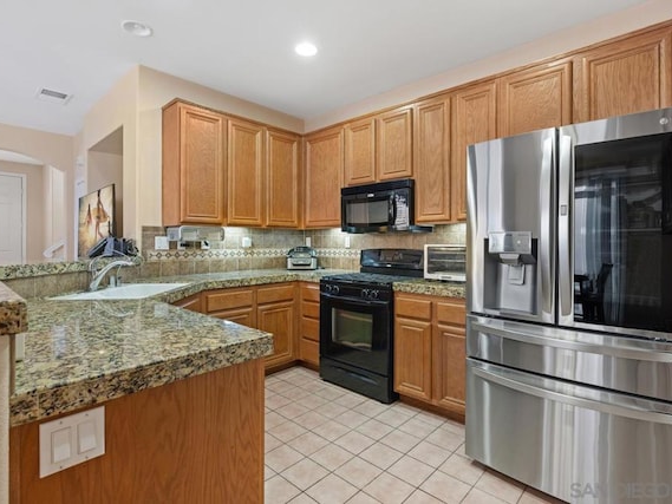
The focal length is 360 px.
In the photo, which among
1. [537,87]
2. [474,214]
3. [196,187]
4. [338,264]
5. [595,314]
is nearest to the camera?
[595,314]

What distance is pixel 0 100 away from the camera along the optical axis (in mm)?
3855

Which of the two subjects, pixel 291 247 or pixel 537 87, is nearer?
pixel 537 87

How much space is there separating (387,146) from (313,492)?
2.60 metres

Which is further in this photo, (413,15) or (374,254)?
(374,254)

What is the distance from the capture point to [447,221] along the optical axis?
2.82 m

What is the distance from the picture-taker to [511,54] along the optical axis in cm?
265

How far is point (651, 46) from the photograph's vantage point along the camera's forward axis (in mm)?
1977

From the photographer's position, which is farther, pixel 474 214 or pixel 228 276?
pixel 228 276

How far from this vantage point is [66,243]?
17.0 ft

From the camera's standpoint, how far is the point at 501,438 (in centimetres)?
186

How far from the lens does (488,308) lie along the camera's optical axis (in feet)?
6.33

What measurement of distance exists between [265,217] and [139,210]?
42.6 inches

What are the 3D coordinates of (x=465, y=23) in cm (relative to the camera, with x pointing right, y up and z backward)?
(86, 151, -234)

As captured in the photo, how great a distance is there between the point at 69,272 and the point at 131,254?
0.79m

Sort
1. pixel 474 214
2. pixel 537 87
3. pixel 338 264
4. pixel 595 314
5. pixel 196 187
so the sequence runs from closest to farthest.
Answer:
pixel 595 314, pixel 474 214, pixel 537 87, pixel 196 187, pixel 338 264

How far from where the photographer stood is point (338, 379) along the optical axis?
3098 mm

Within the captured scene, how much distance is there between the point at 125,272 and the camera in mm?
2815

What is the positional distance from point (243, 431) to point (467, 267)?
4.97ft

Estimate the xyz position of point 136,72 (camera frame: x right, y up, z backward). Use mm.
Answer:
(-1642, 1479, -2994)

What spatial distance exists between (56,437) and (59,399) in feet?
0.27

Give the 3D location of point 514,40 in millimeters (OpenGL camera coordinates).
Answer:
(1277, 1512, -2541)

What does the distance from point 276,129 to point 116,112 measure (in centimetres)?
146
